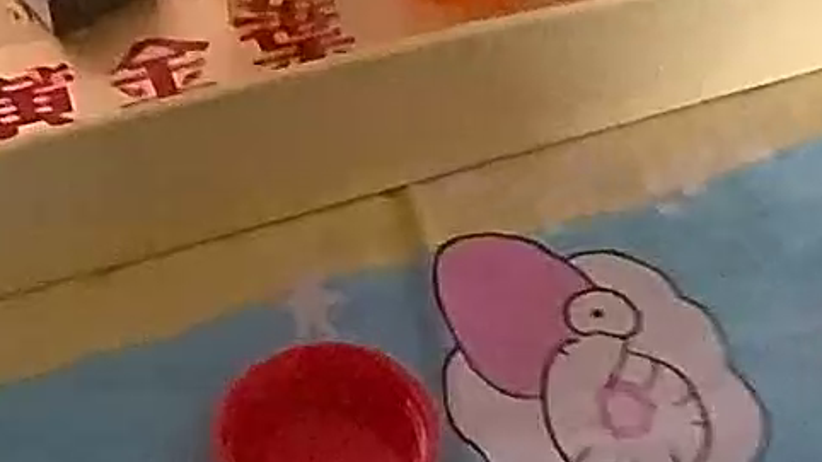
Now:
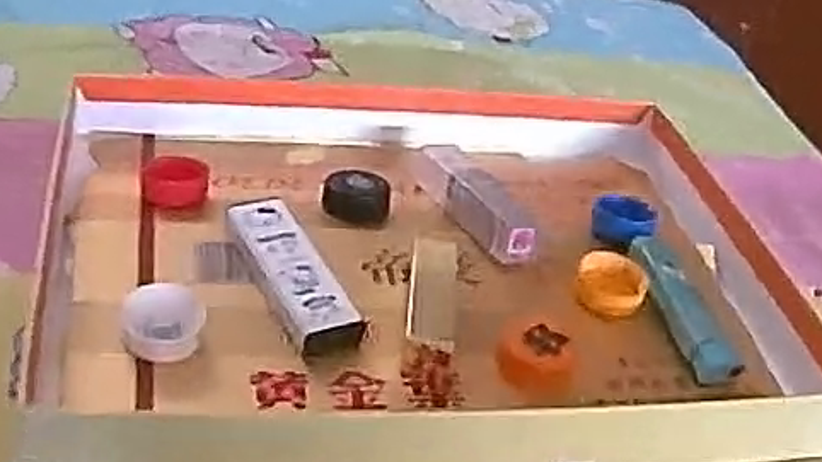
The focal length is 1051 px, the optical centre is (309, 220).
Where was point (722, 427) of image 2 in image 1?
[796, 5]
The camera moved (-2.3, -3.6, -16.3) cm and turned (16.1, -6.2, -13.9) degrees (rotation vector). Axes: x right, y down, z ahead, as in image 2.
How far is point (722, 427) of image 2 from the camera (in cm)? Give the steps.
Same point in image 1: (796, 5)
Lens distortion: too large to triangulate
Depth ≈ 33.9 cm
